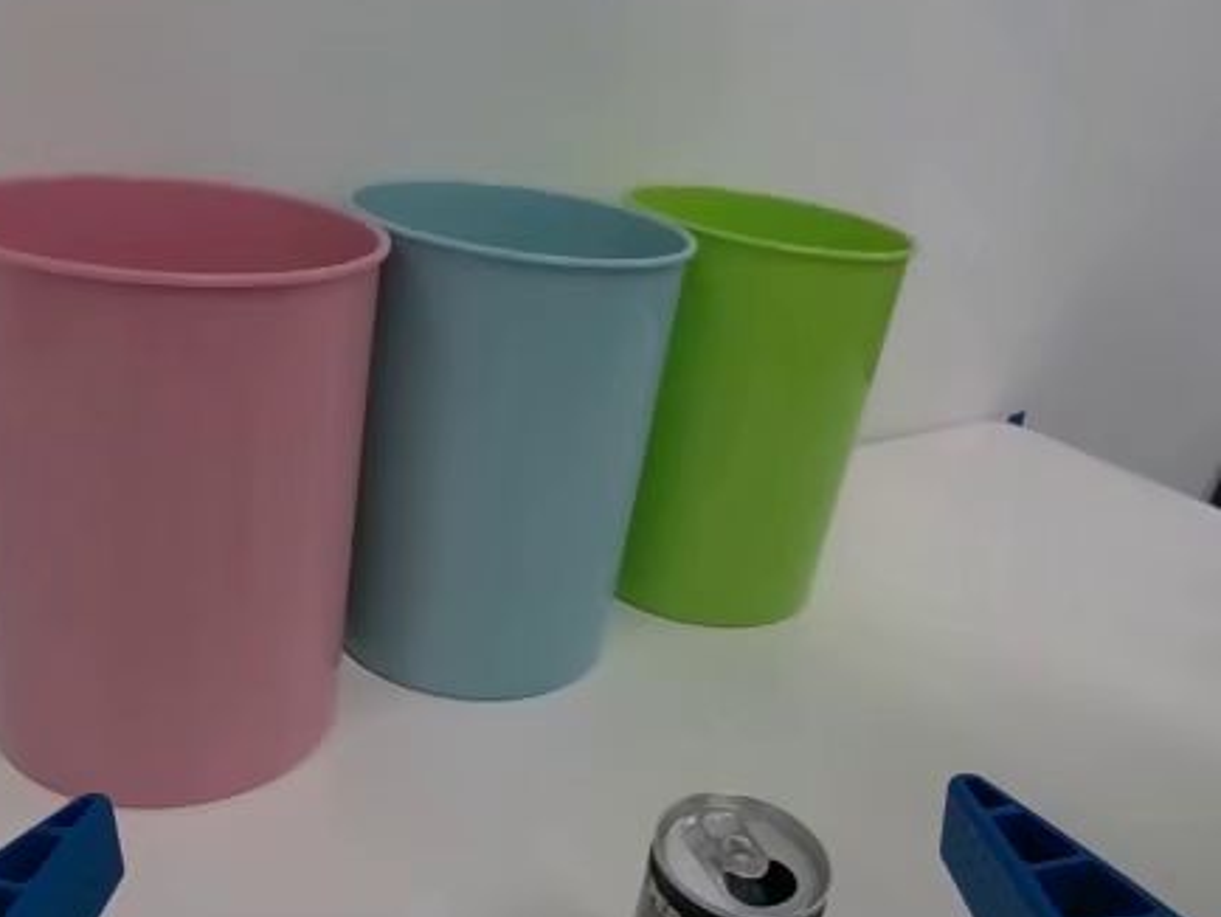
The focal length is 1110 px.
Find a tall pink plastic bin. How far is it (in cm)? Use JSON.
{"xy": [164, 440], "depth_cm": 38.0}
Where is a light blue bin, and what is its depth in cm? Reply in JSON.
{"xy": [516, 378], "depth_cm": 47.1}
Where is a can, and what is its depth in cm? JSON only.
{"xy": [727, 915], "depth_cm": 29.8}
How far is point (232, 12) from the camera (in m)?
0.49
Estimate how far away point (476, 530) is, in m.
0.51
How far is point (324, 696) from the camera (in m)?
0.49
